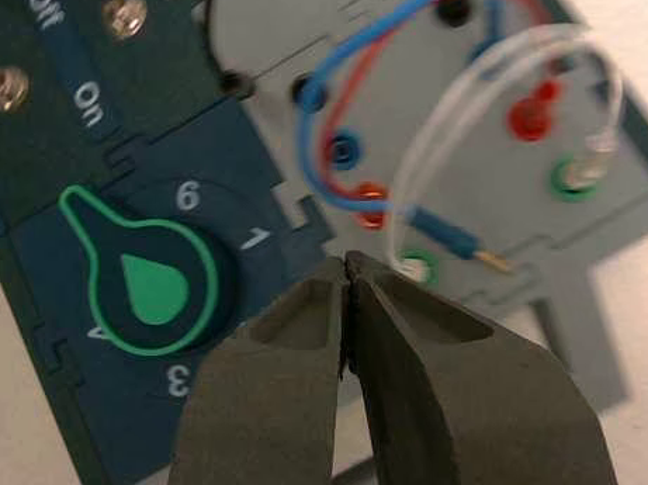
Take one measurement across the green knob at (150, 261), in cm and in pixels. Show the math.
Real size: about 3.9 cm
Opposite edges: (88, 280), (206, 244)
Apparent size = sqrt((206 - 88)^2 + (280 - 244)^2) = 123 px
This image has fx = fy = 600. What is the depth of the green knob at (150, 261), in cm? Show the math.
Depth = focal length * real size / apparent size = 600 * 3.9 / 123 = 19.0 cm
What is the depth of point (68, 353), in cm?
20.1
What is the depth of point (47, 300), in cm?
20.6
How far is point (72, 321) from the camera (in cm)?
20.2
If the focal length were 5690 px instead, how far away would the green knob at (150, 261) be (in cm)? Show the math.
Depth = focal length * real size / apparent size = 5690 * 3.9 / 123 = 180.4 cm
